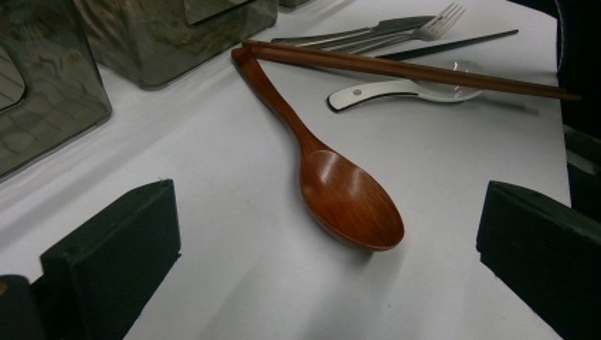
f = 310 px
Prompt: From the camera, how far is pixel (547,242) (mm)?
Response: around 67 mm

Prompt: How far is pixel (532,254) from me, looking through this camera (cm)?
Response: around 7.0 cm

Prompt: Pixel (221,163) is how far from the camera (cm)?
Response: around 17.1 cm

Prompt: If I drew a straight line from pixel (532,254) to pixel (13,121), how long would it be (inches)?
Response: around 7.7 in

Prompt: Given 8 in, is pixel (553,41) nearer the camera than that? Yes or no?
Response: no

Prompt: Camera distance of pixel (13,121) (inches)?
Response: around 5.3 in

